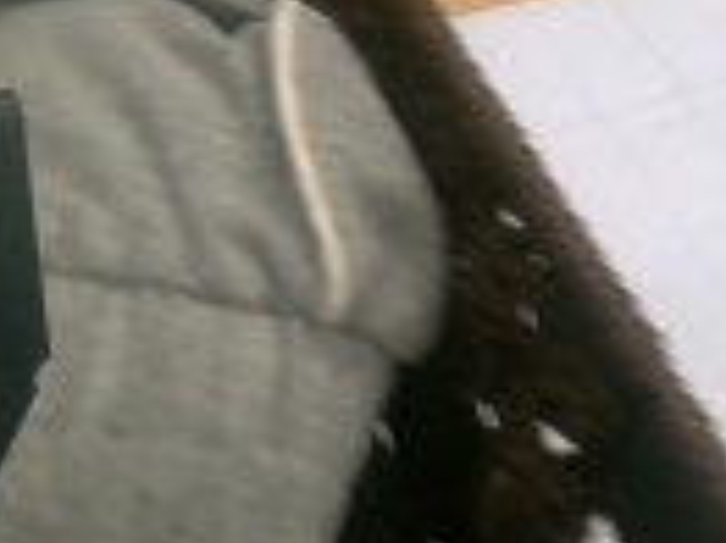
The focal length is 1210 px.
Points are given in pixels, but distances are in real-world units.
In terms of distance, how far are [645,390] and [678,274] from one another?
0.170m

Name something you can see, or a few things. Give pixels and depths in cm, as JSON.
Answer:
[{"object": "brown wicker basket", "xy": [518, 340], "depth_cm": 18.4}]

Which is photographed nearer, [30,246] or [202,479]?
[30,246]

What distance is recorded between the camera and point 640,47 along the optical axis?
366mm

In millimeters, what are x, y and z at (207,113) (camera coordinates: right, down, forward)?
(-25, -25, 189)

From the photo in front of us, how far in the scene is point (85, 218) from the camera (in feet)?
0.581

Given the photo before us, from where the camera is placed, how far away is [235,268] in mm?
183

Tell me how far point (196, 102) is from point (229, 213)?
0.020 metres

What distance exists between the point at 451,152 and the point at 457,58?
0.015 meters

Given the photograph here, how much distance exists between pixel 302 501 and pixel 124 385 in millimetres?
32

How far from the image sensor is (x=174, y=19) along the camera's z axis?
0.199 meters

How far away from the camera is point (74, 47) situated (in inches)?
7.68

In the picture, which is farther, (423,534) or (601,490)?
(423,534)

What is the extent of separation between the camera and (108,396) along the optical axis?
16.9 cm

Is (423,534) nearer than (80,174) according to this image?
No

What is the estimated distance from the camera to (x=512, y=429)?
0.634ft

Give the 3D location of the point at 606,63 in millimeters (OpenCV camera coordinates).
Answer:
(73, -62, 360)

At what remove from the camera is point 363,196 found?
186mm
